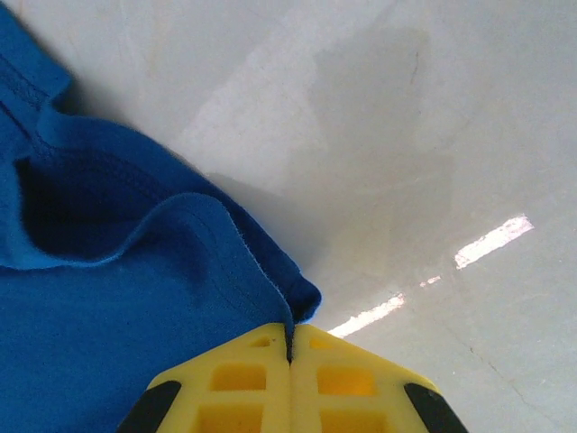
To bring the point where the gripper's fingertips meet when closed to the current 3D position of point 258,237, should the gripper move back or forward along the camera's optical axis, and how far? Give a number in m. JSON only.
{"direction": "forward", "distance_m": 0.020}

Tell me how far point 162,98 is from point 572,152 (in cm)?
11.4

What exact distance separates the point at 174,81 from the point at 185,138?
0.055 feet

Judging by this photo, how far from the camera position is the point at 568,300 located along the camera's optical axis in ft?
0.341

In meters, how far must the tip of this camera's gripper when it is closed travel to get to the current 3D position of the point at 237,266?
0.032

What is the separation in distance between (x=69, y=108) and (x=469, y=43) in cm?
11.9

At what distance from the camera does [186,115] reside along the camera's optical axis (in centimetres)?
10.8

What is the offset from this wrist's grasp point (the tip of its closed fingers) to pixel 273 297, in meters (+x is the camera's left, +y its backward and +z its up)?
(0.006, -0.018, 0.008)

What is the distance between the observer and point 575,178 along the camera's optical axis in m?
0.092

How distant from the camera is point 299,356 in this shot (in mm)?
73

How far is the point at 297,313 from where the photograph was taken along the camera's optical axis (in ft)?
0.390

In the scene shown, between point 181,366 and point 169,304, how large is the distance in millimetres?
61

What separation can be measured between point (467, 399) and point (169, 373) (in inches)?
4.24

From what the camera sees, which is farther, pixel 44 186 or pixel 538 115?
pixel 44 186

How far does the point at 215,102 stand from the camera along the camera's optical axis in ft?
0.342

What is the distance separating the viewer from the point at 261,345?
80 mm

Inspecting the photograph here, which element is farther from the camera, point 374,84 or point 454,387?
point 454,387

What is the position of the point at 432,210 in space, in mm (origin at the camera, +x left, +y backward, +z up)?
(-42, -103, 2)

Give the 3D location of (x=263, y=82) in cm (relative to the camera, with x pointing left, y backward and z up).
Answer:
(0.7, -10.0, 3.8)

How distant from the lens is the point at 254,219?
0.115 metres

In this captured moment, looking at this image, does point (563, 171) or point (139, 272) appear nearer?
point (563, 171)

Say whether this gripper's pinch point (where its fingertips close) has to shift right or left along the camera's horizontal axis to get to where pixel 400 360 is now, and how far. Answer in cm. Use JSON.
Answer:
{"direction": "right", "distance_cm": 3.8}

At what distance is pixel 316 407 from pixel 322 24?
88 mm

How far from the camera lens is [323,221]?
0.363 feet

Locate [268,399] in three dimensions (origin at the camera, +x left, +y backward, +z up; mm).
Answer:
(3, -59, -30)
